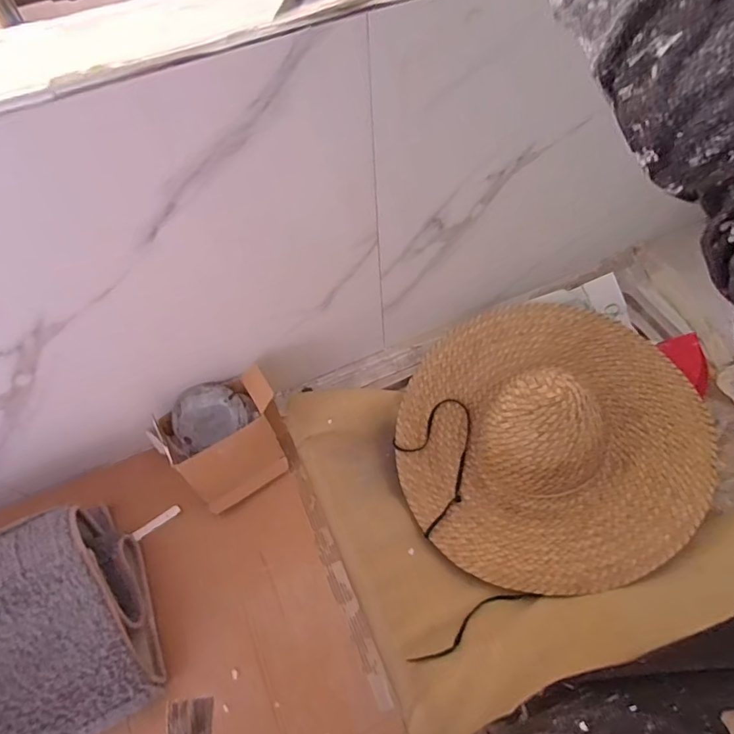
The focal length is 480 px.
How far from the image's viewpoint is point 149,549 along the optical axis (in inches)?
26.01

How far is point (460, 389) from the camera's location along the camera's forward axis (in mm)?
805

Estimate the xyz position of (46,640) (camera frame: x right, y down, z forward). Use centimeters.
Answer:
(-36.7, 31.3, 52.6)

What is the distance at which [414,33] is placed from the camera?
467mm

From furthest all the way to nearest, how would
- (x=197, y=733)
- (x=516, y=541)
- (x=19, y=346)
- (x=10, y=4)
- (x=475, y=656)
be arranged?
(x=10, y=4) → (x=516, y=541) → (x=475, y=656) → (x=19, y=346) → (x=197, y=733)

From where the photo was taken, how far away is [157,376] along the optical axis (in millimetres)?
662

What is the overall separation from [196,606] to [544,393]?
0.535 meters

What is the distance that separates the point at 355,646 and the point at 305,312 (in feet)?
1.470

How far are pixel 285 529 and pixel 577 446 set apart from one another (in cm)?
42.0

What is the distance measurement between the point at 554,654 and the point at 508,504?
0.205 meters

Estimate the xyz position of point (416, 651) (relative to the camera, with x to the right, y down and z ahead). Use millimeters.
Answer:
(63, 362, 584)

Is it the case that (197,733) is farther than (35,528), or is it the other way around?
(35,528)

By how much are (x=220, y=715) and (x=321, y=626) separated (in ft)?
0.496

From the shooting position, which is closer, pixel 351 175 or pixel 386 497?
pixel 351 175

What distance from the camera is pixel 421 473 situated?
2.499ft

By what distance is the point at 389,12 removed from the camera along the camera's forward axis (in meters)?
0.432

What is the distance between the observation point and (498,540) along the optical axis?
68.2cm

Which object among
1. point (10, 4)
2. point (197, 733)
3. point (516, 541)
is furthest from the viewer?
point (10, 4)

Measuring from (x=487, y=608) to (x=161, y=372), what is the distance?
0.559m

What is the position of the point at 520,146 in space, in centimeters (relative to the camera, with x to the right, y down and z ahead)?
(19.6, -27.9, 62.3)

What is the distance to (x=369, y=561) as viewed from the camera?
25.47 inches

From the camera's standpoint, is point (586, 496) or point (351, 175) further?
point (586, 496)

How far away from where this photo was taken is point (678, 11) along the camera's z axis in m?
0.232
